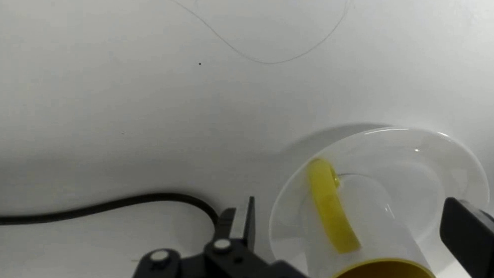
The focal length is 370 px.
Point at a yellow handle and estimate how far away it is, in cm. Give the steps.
Position in the image: (322, 178)
Edges: (317, 210), (340, 203)
Span in pixels = sqrt((340 - 317)^2 + (210 - 203)^2) = 24 px
Actual span: about 1.4 cm
Distance from the camera = focal length * actual span / span in pixels = 370 * 1.4 / 24 = 21.6 cm
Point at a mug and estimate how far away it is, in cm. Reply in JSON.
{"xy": [361, 247], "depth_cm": 21.9}
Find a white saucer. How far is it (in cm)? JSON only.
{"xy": [425, 168], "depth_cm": 29.7}
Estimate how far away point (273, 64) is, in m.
0.247
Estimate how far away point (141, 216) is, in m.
0.306
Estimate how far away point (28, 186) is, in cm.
28.3
